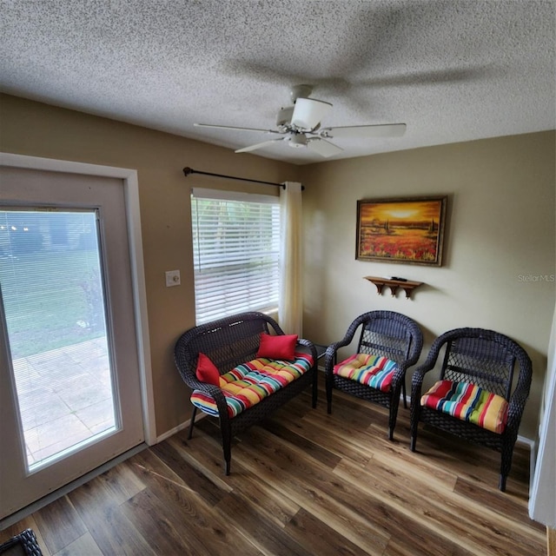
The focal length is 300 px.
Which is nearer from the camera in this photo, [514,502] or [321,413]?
[514,502]

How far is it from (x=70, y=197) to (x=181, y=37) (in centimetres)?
129

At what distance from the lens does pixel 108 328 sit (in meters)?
2.20

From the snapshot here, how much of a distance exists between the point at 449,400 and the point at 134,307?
2.50m

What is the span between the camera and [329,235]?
137 inches

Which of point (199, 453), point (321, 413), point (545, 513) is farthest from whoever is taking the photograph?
point (321, 413)

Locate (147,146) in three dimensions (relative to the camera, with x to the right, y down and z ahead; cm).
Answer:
(-97, -98, 225)

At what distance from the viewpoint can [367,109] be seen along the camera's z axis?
74.0 inches

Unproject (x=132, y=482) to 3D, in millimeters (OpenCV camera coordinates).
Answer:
(-1010, 1420, 2104)

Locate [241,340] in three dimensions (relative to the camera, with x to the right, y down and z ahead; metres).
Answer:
(-0.35, 0.61, 2.95)

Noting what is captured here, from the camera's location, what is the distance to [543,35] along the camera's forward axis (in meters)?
1.13

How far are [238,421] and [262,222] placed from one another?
2013mm

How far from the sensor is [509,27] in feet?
3.57

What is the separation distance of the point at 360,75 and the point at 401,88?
0.95 ft

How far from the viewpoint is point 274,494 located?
78.8 inches

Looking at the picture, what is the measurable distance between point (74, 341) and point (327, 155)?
2149 millimetres

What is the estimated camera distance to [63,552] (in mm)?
1653

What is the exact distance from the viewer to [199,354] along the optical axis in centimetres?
255

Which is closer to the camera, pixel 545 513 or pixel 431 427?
pixel 545 513

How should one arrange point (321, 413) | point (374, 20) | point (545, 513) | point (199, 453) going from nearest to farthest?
point (374, 20)
point (545, 513)
point (199, 453)
point (321, 413)

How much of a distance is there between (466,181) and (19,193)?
324cm

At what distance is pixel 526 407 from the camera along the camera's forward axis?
8.27ft
